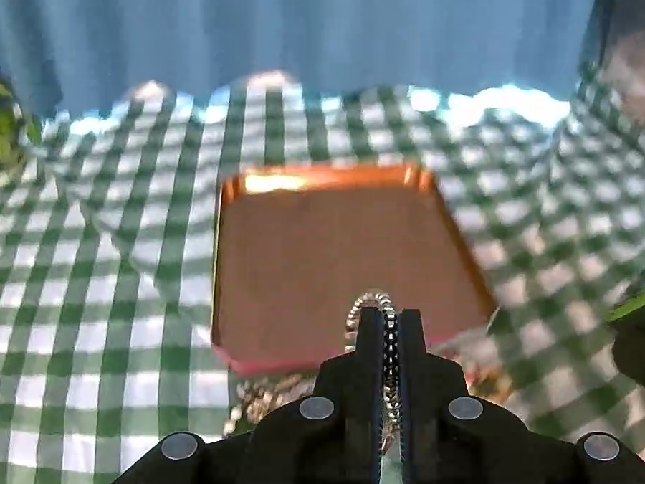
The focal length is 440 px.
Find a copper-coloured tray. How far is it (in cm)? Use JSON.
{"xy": [307, 238], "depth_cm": 45.3}
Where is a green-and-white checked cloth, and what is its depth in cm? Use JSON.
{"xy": [28, 332], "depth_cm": 30.9}
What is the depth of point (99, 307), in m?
0.348
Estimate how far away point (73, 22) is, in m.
0.475
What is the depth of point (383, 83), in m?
0.666
